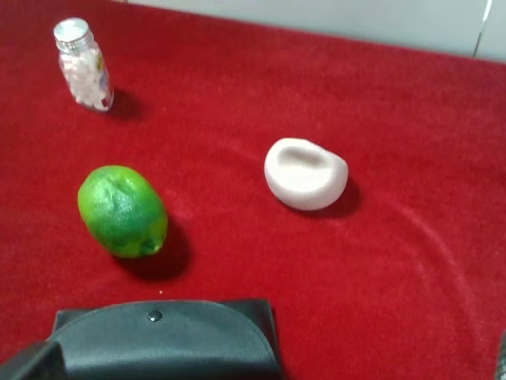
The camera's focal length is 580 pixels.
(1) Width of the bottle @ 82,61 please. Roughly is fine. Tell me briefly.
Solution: Looks like 4 centimeters.
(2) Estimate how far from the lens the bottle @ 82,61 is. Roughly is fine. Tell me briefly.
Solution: Roughly 53 centimeters.
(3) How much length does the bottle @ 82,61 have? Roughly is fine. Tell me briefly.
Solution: It's about 9 centimeters long.
